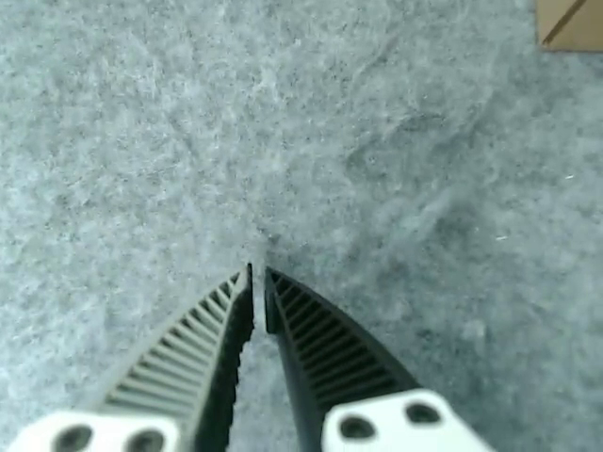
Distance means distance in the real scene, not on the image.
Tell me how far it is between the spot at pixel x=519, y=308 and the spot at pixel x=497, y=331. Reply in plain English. The actual distance between the spot at pixel x=519, y=308 and the spot at pixel x=497, y=331 is close to 1.1 centimetres.
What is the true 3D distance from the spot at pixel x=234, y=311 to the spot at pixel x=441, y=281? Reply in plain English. In the real scene, the spot at pixel x=234, y=311 and the spot at pixel x=441, y=281 are separated by 7.7 centimetres, point to point.
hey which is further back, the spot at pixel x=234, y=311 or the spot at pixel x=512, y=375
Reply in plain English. Between the spot at pixel x=234, y=311 and the spot at pixel x=512, y=375, the object deeper in the scene is the spot at pixel x=512, y=375.
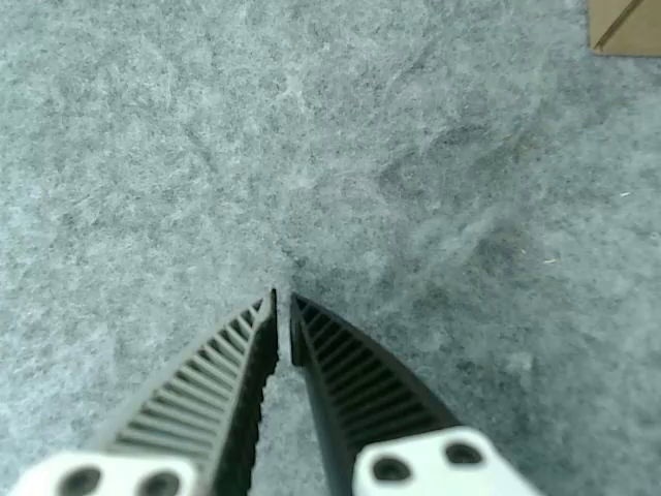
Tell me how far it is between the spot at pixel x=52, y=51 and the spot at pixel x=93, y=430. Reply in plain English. The actual distance between the spot at pixel x=52, y=51 and the spot at pixel x=93, y=430 is close to 13.9 centimetres.
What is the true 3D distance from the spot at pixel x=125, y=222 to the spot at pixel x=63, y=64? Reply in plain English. In the real scene, the spot at pixel x=125, y=222 and the spot at pixel x=63, y=64 are separated by 6.7 centimetres, point to point.
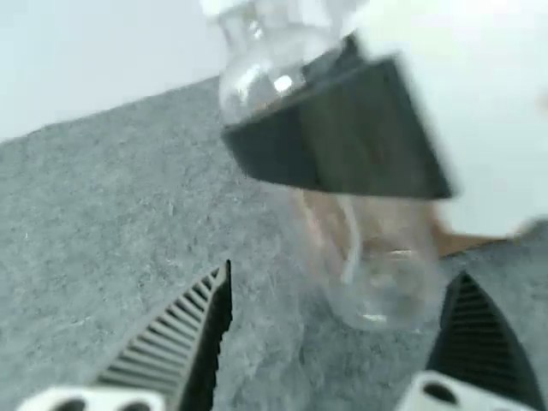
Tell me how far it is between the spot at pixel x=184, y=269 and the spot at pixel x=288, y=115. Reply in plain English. The actual distance between the spot at pixel x=184, y=269 and the spot at pixel x=288, y=115 is close to 18.9 centimetres.
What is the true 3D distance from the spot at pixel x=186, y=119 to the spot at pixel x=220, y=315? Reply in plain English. In the real scene, the spot at pixel x=186, y=119 and the spot at pixel x=220, y=315 are separated by 26.9 centimetres, point to point.
